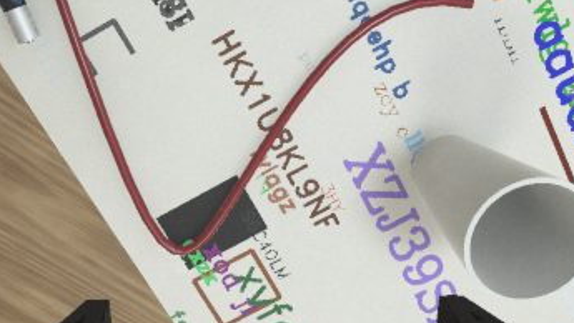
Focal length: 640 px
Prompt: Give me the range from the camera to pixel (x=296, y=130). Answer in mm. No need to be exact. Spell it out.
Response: Four hundred twenty-two millimetres

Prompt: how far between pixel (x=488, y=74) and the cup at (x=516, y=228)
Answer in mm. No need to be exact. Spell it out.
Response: One hundred millimetres

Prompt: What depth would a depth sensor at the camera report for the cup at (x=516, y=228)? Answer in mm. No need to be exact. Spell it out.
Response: Four hundred five millimetres

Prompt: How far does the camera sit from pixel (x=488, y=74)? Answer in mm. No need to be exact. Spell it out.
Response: Four hundred thirty-one millimetres

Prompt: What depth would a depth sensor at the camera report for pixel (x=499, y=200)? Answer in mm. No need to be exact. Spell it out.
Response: Four hundred twenty-seven millimetres

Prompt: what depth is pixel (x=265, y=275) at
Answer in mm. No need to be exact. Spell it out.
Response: Four hundred fifty-three millimetres

